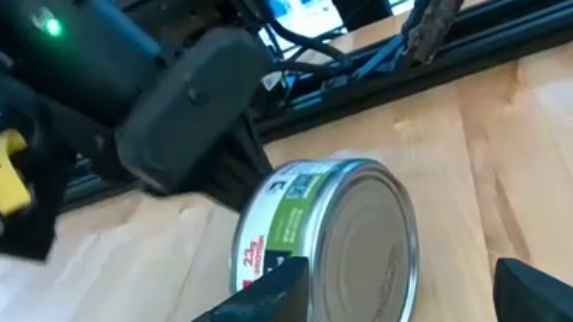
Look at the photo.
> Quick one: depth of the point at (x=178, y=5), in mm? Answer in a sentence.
It's about 347 millimeters away.
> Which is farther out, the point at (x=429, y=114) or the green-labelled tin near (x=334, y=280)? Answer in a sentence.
I think the point at (x=429, y=114).
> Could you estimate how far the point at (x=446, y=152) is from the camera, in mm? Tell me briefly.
Close to 274 millimeters.
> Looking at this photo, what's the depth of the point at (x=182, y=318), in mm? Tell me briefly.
Close to 279 millimeters.
